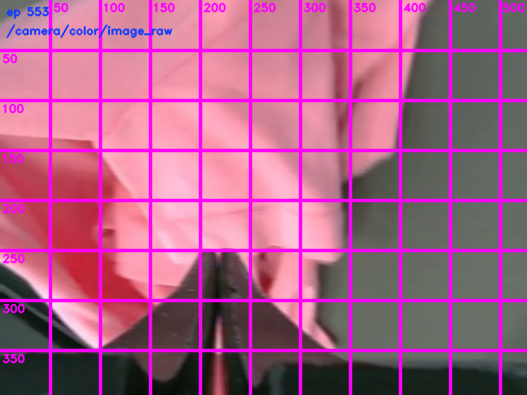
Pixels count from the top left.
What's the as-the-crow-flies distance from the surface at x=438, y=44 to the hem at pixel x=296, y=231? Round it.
12 cm

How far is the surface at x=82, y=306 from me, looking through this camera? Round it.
24 cm

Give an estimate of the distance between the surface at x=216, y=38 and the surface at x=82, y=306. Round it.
15 cm

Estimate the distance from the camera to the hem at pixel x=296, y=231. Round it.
26 cm

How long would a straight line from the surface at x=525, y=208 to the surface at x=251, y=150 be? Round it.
14 cm

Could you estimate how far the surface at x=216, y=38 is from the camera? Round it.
22 cm

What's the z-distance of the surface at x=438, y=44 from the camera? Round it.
25 cm

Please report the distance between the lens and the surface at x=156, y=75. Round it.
22 cm

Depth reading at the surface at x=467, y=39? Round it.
25 cm

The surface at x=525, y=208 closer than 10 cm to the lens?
No

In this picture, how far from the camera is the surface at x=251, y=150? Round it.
24 cm

